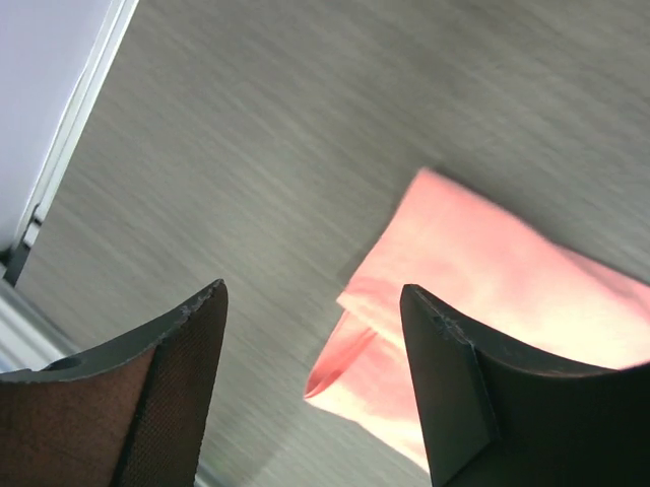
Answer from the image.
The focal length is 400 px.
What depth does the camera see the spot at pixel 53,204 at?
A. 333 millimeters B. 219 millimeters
A
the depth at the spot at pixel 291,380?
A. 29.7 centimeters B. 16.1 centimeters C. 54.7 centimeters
A
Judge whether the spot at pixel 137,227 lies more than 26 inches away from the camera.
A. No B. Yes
A
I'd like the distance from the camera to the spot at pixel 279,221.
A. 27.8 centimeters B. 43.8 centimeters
A
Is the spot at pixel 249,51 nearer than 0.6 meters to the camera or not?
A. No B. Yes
B
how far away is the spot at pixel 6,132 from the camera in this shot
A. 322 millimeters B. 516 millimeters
A
